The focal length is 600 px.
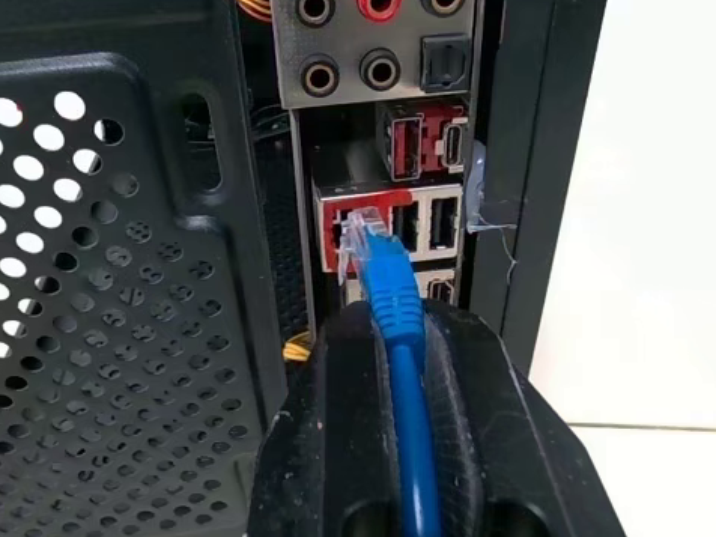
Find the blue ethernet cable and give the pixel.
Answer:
(400, 342)

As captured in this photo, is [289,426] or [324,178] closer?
[289,426]

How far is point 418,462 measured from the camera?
0.071 meters

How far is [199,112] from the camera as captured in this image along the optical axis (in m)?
0.115

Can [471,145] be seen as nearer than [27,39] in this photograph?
No

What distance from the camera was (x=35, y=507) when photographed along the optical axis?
0.534 feet

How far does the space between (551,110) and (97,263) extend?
103 mm

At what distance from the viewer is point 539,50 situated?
12.0 centimetres

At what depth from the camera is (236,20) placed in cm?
10.6

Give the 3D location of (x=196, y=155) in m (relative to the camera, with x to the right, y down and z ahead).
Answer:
(-0.032, -0.023, 0.117)

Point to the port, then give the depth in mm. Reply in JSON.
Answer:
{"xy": [342, 226], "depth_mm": 131}

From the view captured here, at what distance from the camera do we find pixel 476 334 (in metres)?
0.076

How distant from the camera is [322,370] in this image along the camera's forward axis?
0.072 m

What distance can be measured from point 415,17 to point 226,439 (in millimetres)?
118

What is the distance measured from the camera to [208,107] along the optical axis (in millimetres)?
113

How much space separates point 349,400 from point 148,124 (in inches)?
2.86

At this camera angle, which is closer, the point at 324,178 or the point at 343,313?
the point at 343,313

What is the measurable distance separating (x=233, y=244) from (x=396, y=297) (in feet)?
0.169

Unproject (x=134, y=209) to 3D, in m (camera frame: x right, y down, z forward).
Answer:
(-0.046, -0.012, 0.121)
